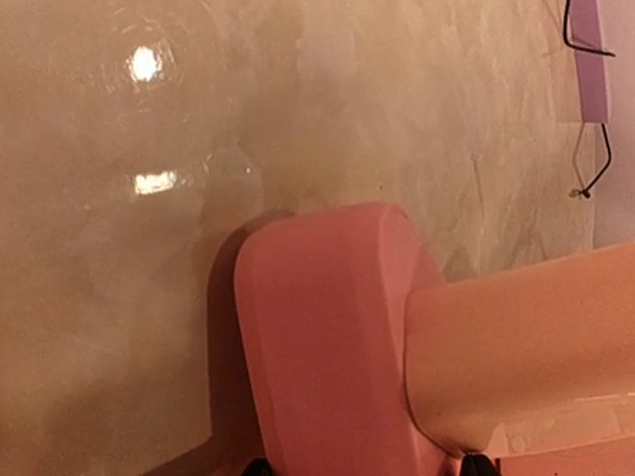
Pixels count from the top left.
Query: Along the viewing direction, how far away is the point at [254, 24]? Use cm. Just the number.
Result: 10.2
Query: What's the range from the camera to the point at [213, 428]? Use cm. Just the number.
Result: 10.2
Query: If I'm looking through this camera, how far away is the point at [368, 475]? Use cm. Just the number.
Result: 8.2
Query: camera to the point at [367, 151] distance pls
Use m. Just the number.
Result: 0.142
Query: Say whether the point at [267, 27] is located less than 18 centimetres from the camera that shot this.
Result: yes
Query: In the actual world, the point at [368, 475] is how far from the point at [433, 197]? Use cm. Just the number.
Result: 11.8
